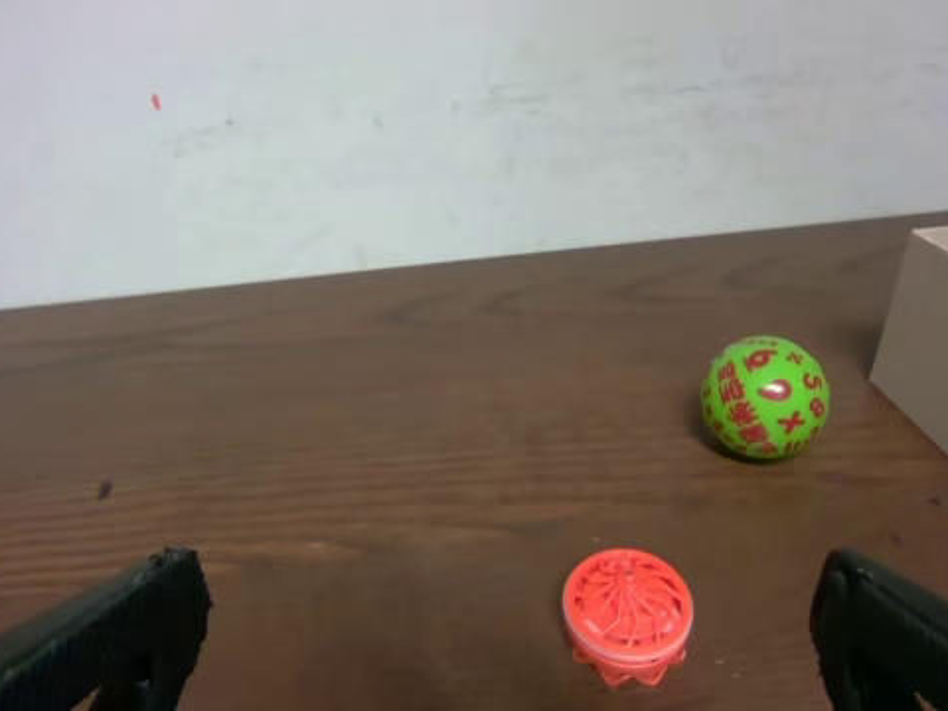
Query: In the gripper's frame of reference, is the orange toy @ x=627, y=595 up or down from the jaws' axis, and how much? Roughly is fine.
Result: Down: 13 centimeters.
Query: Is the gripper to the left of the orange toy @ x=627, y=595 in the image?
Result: Yes.
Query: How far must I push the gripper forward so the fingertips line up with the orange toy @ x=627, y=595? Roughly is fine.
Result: Approx. 12 centimeters.
